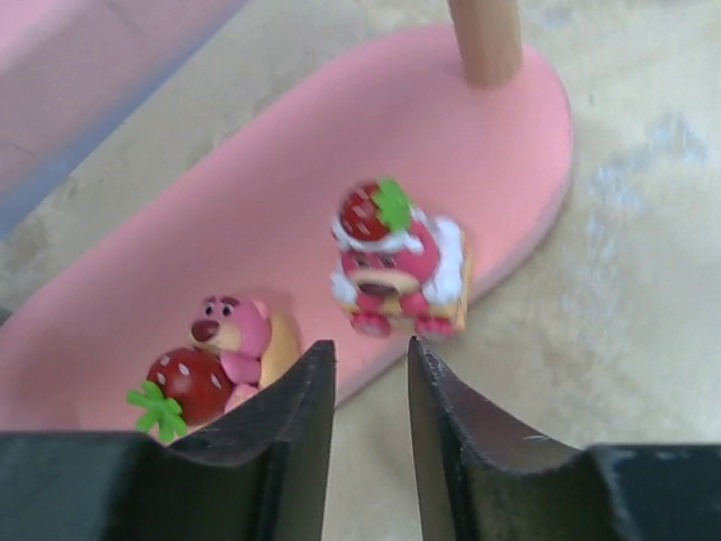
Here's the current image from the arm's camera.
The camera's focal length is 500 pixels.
Tell me the distance from the viewpoint to the spot at pixel [258, 383].
A) 20.8 in B) 33.5 in C) 12.9 in D) 8.0 in
-> D
Report the depth value at the spot at pixel [282, 535].
A) 0.8 in B) 2.6 in C) 1.4 in
-> B
Guess how far the spot at pixel [708, 186] is from the lens.
A) 8.8 in B) 4.4 in C) 6.2 in
-> A
